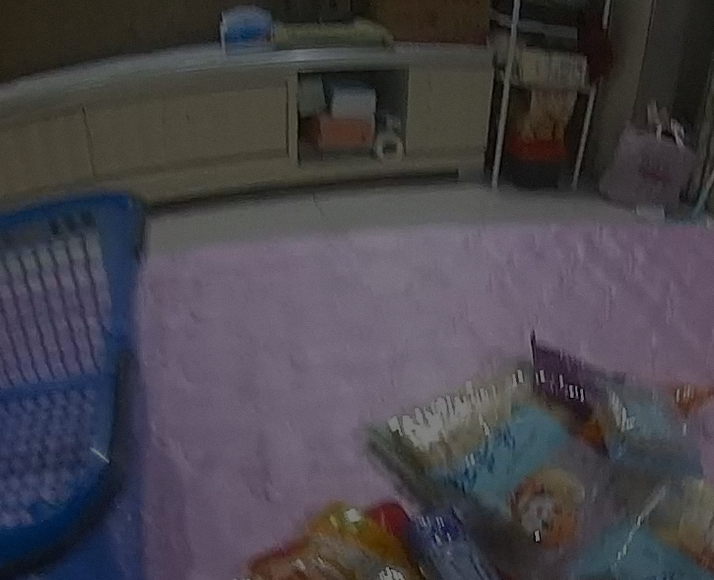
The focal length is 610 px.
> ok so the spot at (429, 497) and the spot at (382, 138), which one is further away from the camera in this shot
spot at (382, 138)
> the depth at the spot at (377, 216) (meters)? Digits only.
1.55
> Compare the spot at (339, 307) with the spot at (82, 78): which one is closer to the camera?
spot at (339, 307)
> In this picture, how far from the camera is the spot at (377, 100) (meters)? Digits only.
1.67
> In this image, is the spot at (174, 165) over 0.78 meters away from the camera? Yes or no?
Yes.
